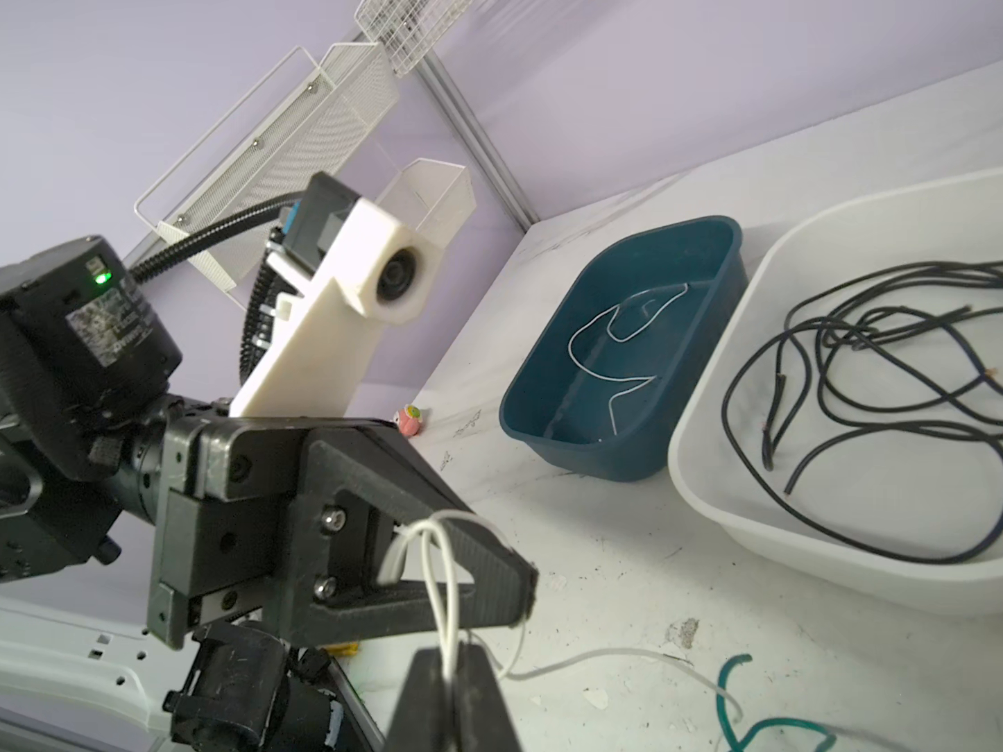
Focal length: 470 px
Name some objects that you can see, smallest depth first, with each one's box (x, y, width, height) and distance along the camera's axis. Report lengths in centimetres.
1. black cable: [239, 228, 60, 156]; 18.7 cm
2. blue plastic bin: [499, 216, 247, 265]; 47.9 cm
3. white wire basket: [134, 43, 264, 253]; 55.4 cm

